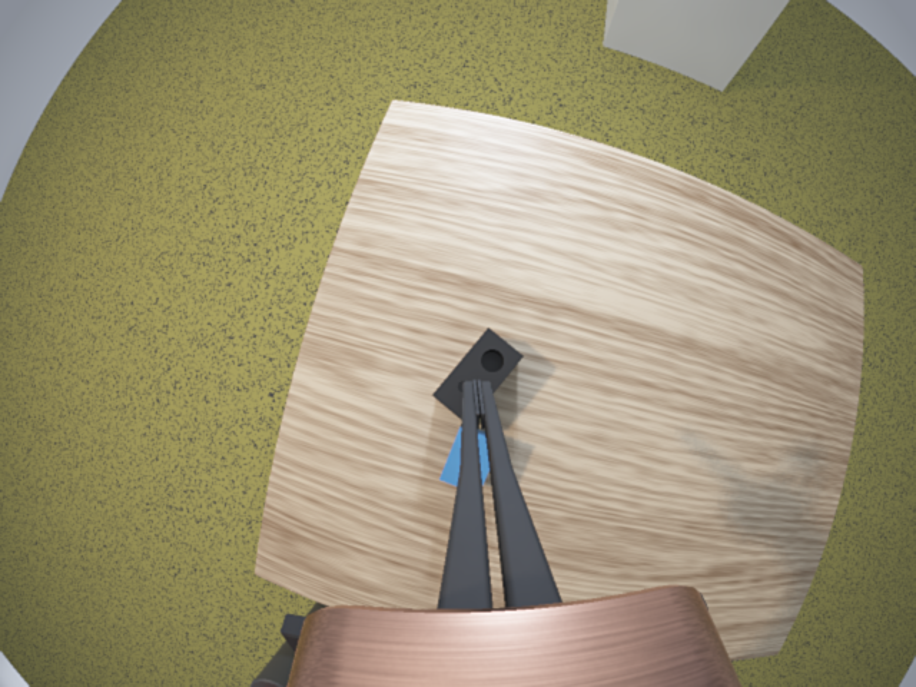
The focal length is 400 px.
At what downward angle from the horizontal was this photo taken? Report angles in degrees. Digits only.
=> 83
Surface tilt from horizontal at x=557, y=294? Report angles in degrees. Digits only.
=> 0
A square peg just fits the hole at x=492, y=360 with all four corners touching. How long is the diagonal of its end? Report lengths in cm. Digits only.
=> 2.4
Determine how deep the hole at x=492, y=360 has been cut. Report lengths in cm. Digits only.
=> 2.9
